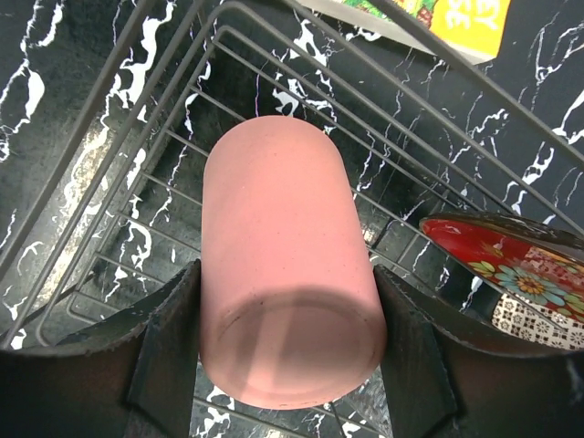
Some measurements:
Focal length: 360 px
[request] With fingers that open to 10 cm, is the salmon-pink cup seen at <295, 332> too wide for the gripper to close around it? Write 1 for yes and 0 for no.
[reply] 0
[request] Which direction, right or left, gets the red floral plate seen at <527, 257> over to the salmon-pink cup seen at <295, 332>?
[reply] left
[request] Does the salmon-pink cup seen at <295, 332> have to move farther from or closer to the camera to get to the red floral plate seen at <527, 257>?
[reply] farther
